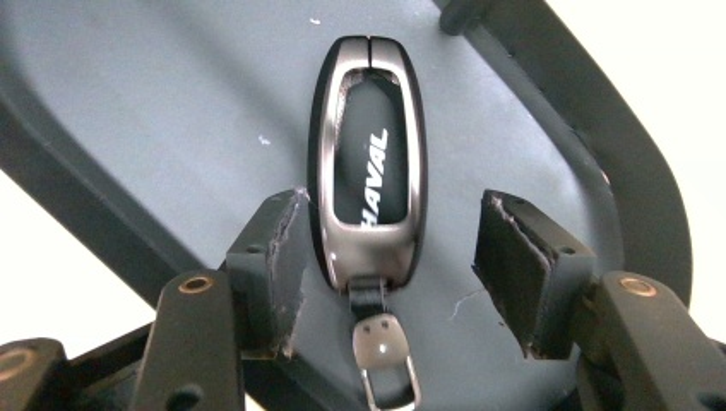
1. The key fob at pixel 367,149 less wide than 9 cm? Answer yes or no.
yes
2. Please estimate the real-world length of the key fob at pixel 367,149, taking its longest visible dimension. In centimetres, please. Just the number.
8.3
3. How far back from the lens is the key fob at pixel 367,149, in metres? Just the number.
0.131
